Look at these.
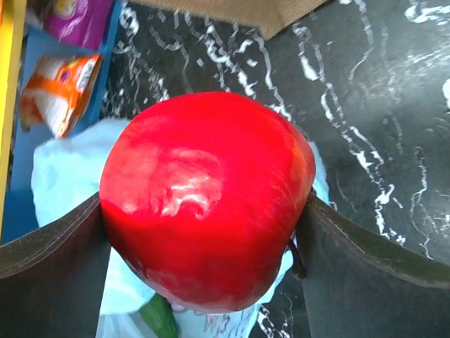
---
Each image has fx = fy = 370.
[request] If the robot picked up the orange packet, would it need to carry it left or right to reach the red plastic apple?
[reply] right
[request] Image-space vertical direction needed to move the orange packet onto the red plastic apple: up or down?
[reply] down
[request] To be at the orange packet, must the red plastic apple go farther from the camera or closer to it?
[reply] farther
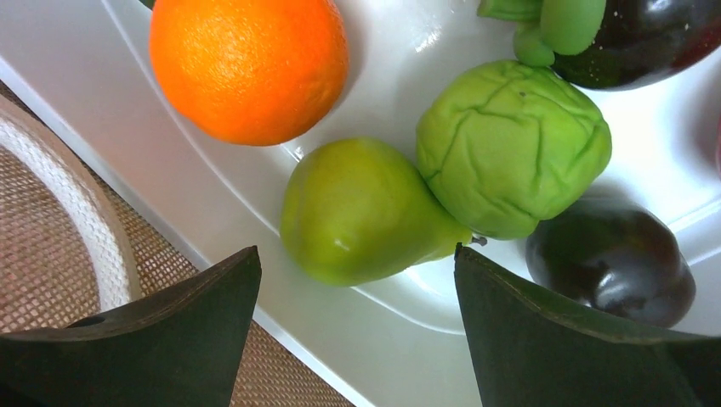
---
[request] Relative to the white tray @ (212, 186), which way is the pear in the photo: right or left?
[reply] right
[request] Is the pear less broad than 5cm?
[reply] Nope.
